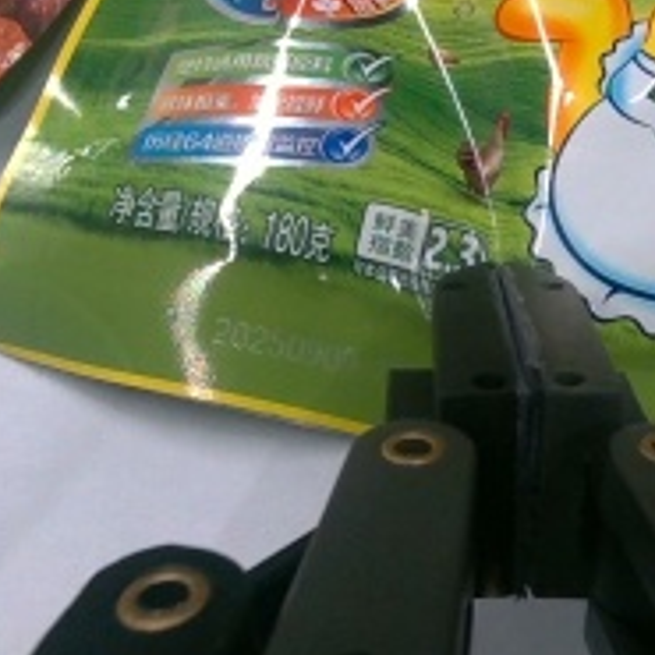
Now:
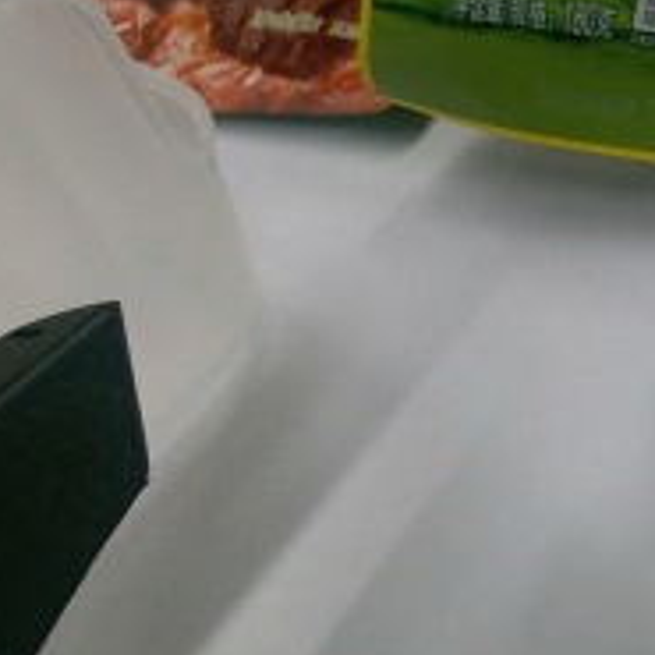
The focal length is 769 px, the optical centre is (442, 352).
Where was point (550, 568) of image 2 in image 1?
out of view
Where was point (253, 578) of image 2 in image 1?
out of view
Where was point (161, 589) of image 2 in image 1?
out of view
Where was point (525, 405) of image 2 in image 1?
hidden
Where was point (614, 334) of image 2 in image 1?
[282, 510]
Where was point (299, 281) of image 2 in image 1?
out of view
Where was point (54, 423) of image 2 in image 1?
on the gripper
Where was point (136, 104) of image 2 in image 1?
out of view
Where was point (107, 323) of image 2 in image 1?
out of view
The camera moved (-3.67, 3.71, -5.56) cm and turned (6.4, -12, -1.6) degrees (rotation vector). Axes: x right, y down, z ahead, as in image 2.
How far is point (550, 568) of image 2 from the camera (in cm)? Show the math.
Same point in image 1: out of view, so can't triangulate
Estimated depth: about 13.4 cm
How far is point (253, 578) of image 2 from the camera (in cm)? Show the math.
Same point in image 1: out of view, so can't triangulate
Estimated depth: about 14.0 cm
